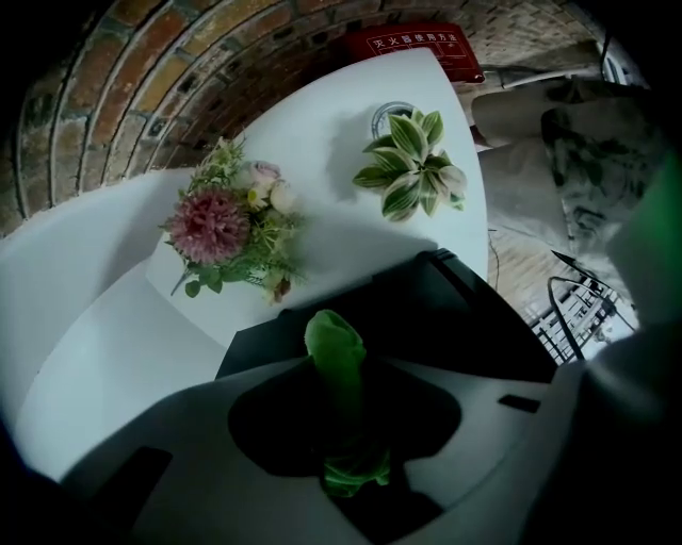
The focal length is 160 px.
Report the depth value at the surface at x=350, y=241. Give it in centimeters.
20.4 cm

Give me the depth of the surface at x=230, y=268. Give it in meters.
0.170 m

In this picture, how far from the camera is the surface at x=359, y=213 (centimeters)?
18.6 cm

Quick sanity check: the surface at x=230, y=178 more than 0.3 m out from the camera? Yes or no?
No

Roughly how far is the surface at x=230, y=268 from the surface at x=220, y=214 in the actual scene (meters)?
0.084 m

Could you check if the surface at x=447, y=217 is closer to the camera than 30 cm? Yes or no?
Yes

